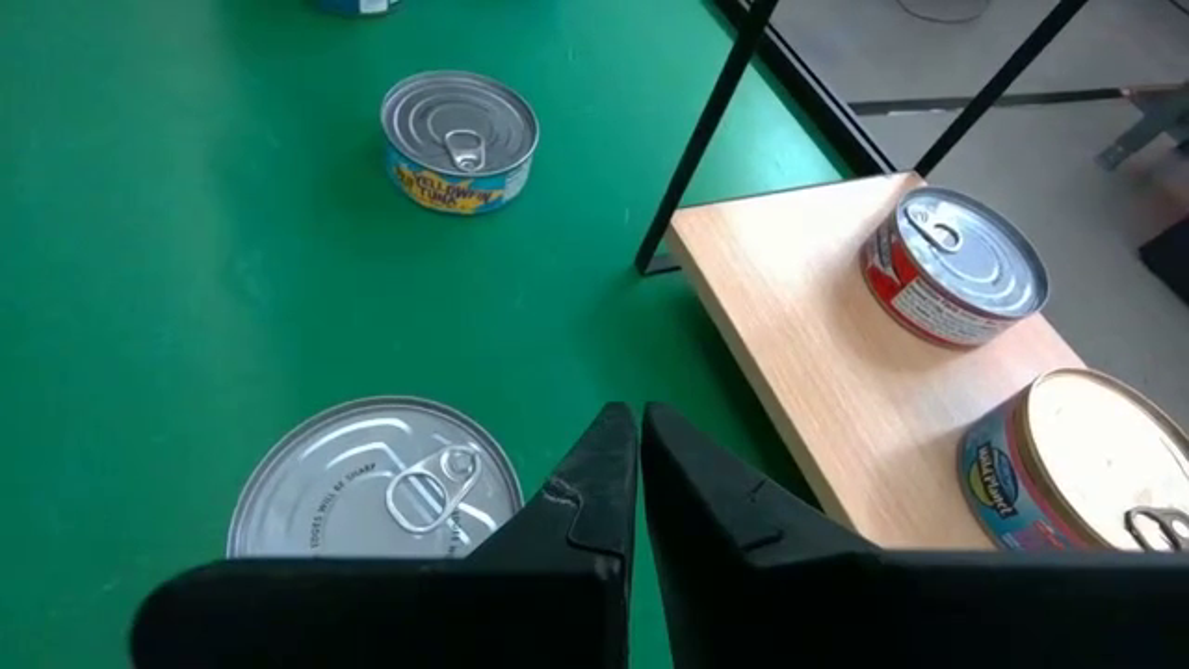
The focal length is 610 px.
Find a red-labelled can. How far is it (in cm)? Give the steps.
Position in the image: (955, 275)
Endpoints: (888, 217), (1014, 322)
Size in pixels = √((1014 - 888)² + (322 - 217)²) = 164 px
True size ≈ 7.6 cm
Depth = focal length · true size / size in pixels = 610 · 7.6 / 164 = 28.3 cm
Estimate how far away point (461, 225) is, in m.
0.335
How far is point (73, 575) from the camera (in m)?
0.209
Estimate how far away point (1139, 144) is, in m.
2.288
